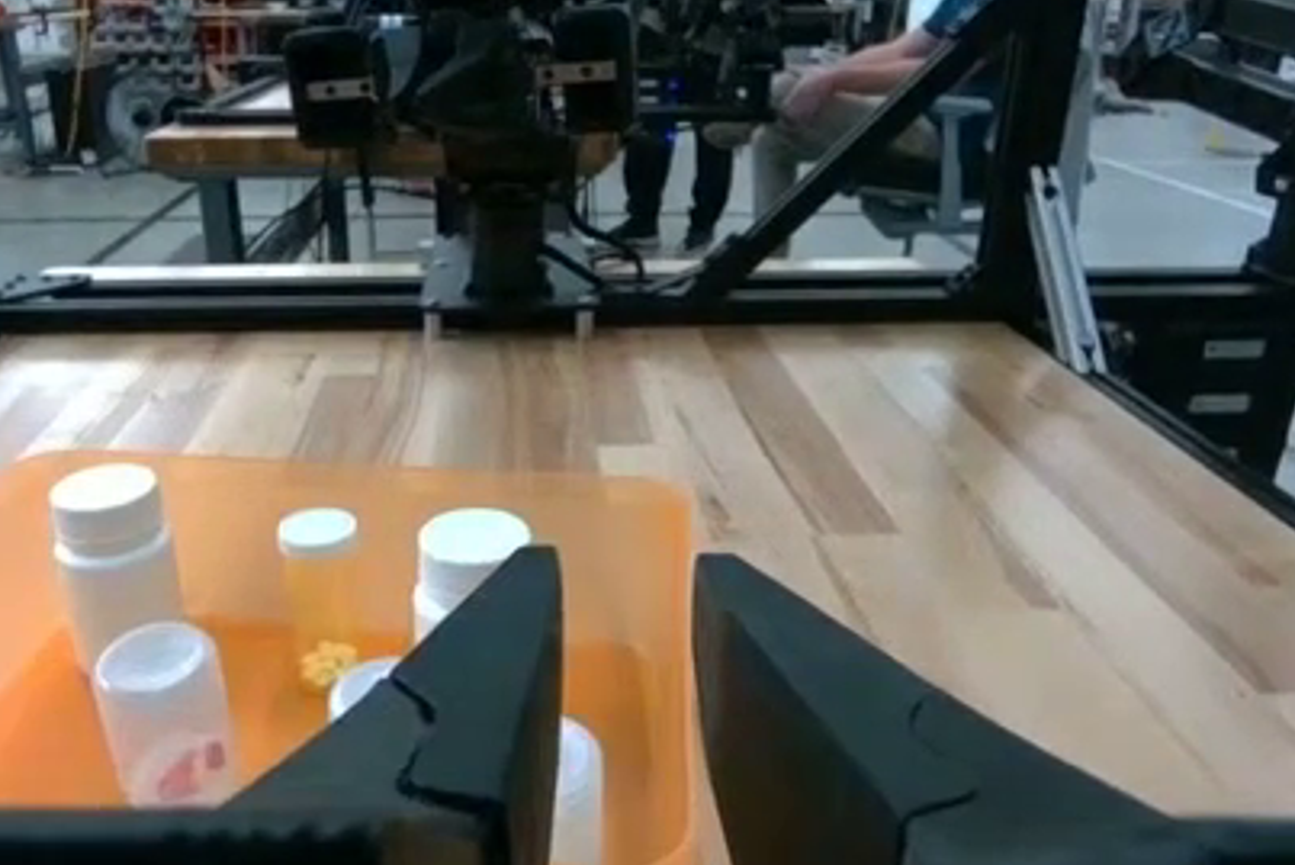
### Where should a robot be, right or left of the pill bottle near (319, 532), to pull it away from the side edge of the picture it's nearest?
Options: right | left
right

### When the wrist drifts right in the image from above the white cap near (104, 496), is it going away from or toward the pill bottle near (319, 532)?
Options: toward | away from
toward

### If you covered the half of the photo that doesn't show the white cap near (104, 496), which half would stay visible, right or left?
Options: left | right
left

